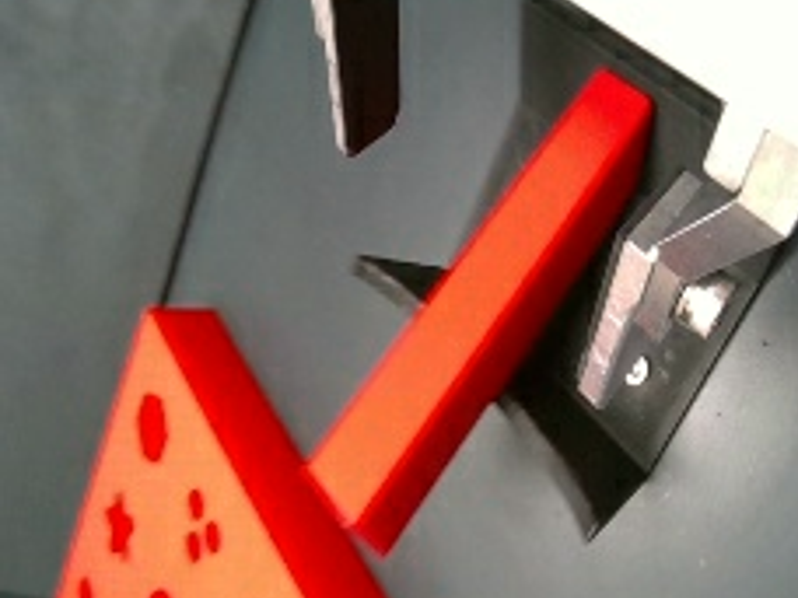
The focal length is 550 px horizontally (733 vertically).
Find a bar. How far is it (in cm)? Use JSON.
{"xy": [474, 316], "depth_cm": 17.6}
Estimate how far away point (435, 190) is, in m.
0.29
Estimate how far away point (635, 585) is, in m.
0.24
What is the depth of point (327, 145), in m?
0.33
